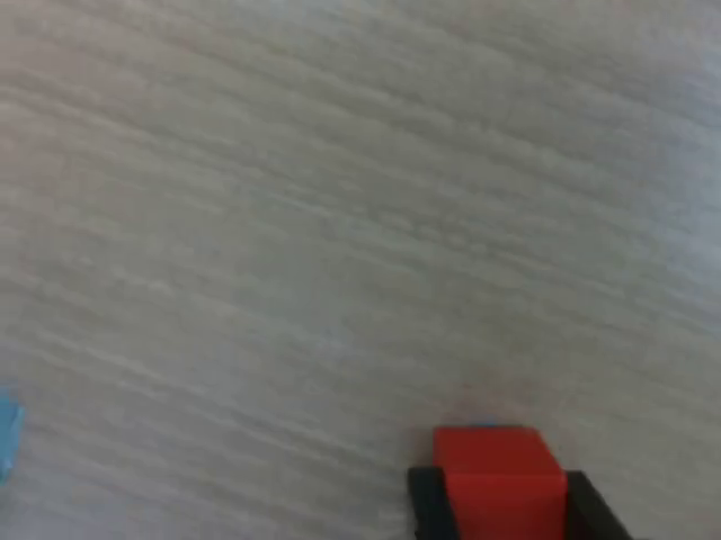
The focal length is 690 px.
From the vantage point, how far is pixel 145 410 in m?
0.17

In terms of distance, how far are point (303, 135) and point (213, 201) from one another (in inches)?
1.05

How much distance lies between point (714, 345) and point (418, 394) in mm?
73

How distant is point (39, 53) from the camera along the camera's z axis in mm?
157

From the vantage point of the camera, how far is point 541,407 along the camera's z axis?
0.17 metres

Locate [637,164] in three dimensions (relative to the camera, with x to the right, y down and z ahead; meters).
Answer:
(0.064, -0.025, 0.161)

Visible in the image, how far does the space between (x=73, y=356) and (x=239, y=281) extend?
0.04m

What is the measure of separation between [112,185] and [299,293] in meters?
0.05

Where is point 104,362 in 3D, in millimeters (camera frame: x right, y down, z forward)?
(-63, 22, 171)

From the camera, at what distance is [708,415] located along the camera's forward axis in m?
0.17

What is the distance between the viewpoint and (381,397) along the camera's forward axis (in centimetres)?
17.2

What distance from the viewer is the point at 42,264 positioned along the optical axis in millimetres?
167

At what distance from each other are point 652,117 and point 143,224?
0.12 m

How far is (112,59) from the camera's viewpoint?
157 mm

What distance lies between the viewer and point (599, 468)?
17.5cm

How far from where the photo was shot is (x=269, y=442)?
175mm

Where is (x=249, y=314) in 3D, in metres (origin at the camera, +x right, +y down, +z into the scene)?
(-0.027, 0.010, 0.168)

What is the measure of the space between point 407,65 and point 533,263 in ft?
0.18
